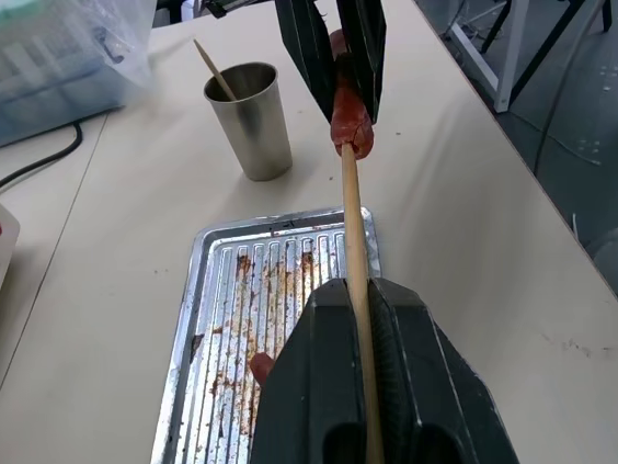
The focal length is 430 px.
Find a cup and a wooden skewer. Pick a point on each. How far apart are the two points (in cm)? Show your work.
Cup: pixel (253, 123), depth ≈ 34.1 cm
Wooden skewer: pixel (355, 230), depth ≈ 11.4 cm
Difference across the image ≈ 12.1 cm
Depth difference = 34.1 − 11.4 = 22.7 cm
Straight-line distance = √(difference across the image² + depth difference²) = √(12.1² + 22.7²) = 25.7 cm
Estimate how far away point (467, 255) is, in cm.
29.5
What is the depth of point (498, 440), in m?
0.058
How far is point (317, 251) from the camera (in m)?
0.315
